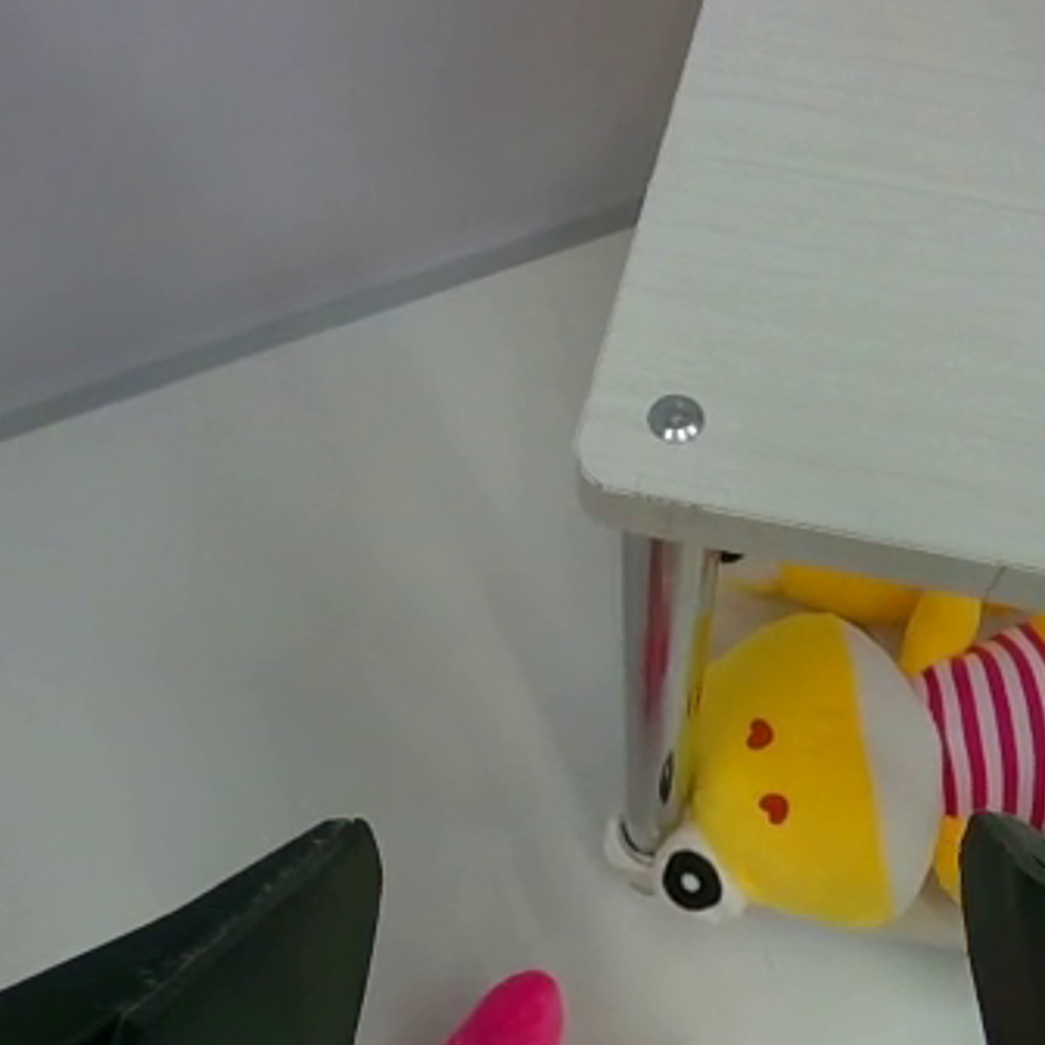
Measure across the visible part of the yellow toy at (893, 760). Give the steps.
Actual size ≈ 9.6 cm
Opposite edges: (888, 655), (902, 909)
Size in the image = √((902 − 888)² + (909 − 655)²) = 254 px
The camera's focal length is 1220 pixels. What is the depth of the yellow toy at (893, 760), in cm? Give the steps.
Depth = focal length × actual size / size in the image = 1220 × 9.6 / 254 = 46.1 cm
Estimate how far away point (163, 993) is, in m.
0.091
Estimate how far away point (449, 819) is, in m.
0.577
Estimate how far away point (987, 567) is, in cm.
24.3
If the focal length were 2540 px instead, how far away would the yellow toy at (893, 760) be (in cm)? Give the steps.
Depth = focal length × actual size / size in the image = 2540 × 9.6 / 254 = 96.0 cm
